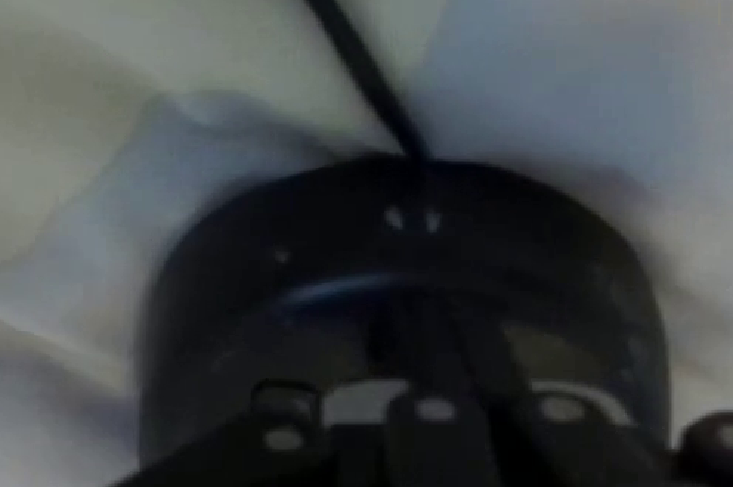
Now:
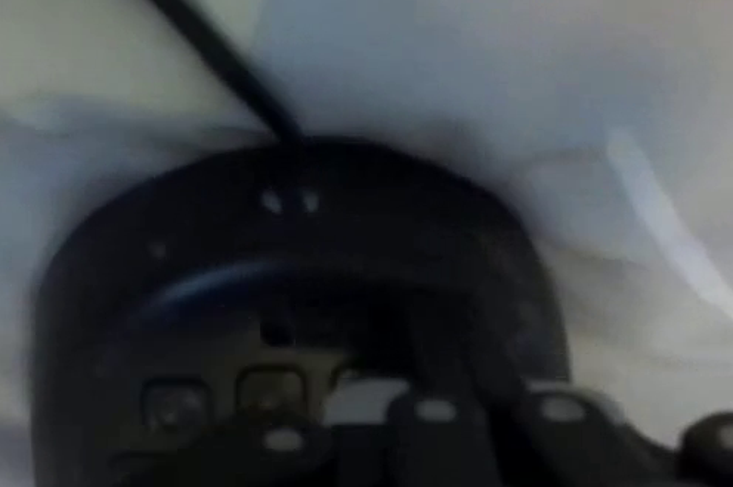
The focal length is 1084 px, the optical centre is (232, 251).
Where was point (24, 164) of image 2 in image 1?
[180, 157]
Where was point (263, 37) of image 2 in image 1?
[427, 65]
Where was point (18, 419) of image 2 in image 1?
[129, 399]
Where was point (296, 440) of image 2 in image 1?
on the gripper
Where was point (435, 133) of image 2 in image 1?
[582, 167]
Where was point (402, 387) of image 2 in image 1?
on the gripper
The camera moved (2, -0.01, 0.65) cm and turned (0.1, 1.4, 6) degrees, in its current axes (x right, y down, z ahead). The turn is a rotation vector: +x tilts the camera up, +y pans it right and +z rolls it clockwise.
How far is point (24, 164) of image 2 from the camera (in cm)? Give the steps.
In image 1: (180, 157)
Lens distortion: small
Without the rotation = (180, 157) rotated by (-0.1, -1.4, -6) degrees = (144, 166)
Parallax in x = 144 - 24 = 120 px
Pixels from centre = 144 - 232 = -88 px
Depth = (focal length * move right - pixels from centre * move ahead) / parallax = (1084 * 2 - (-88) * 0.65) / 120 = (2168 - (-57.2)) / 120 = 2225.2 / 120 = 18.5 cm
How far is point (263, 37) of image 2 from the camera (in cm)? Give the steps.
In image 1: (427, 65)
Lens distortion: small
Without the rotation = (427, 65) rotated by (-0.1, -1.4, -6) degrees = (379, 50)
Parallax in x = 379 - 263 = 116 px
Pixels from centre = 379 - 232 = 147 px
Depth = (focal length * move right - pixels from centre * move ahead) / parallax = (1084 * 2 - 147 * 0.65) / 116 = (2168 - 95.55) / 116 = 2072.45 / 116 = 17.9 cm
